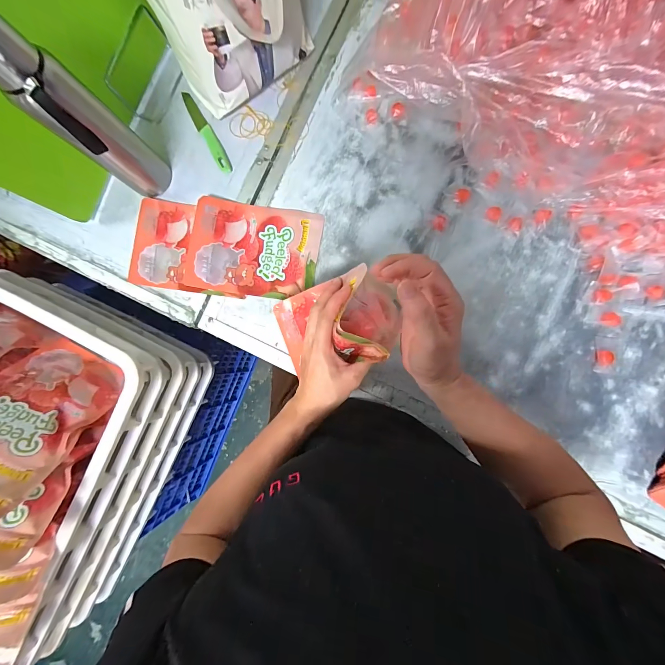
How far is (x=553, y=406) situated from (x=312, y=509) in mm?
408

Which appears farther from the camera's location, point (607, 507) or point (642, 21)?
point (642, 21)

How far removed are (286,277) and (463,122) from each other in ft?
1.12

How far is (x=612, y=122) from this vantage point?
0.42 meters

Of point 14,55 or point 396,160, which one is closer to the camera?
point 14,55

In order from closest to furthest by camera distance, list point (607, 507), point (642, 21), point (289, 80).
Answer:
point (607, 507) → point (642, 21) → point (289, 80)

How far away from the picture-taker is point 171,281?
0.57 m

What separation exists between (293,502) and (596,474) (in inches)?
18.44

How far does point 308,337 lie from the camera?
1.246ft

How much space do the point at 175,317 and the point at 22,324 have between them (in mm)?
228

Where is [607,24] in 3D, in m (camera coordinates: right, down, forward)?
(0.370, -0.414, 0.420)

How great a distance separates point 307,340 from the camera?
1.245ft

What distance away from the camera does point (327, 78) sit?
1.807ft

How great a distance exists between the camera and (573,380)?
467mm

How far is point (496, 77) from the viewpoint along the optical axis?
451 mm

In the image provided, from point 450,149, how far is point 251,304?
423 mm

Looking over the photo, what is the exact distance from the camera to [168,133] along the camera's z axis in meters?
0.59

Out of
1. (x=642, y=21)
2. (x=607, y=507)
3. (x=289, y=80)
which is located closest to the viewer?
(x=607, y=507)

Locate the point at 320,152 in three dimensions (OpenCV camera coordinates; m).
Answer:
(-0.021, -0.315, 0.547)

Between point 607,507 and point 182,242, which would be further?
point 182,242

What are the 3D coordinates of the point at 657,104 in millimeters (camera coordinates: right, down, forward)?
(421, -295, 405)

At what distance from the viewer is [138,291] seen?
0.57 metres

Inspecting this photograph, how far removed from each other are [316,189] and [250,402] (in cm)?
88.3
